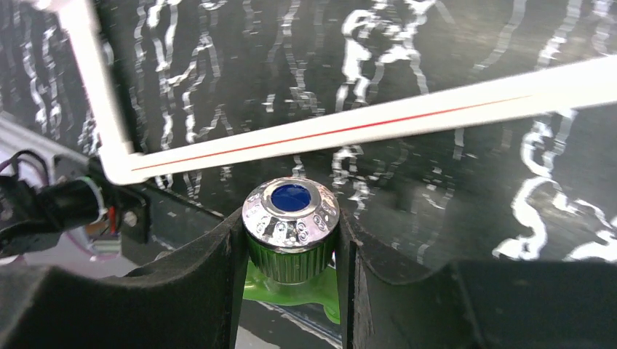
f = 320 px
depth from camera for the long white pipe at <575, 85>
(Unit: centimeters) Approximately 17.1 cm
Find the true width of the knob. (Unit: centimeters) Approximately 3.4 cm
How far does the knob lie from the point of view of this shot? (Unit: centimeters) Approximately 11.9 cm
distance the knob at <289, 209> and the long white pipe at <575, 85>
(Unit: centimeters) Approximately 17.3 cm
